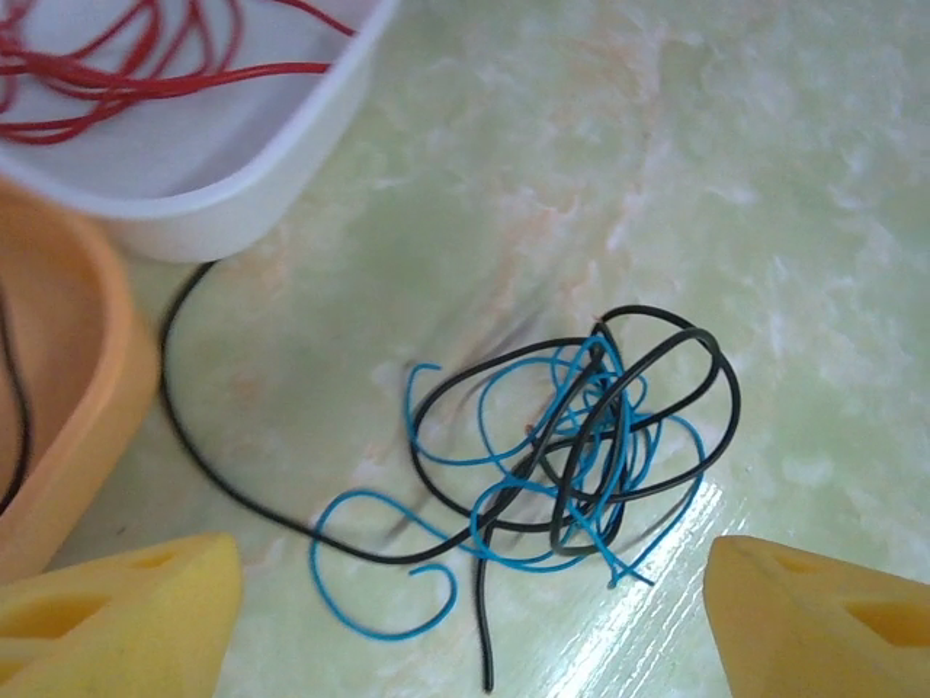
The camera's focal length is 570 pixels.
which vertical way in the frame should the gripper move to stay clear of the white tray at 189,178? down
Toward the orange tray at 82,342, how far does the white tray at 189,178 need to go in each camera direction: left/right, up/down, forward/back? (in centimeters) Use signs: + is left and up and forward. [+2.9, -6.8, -2.3]
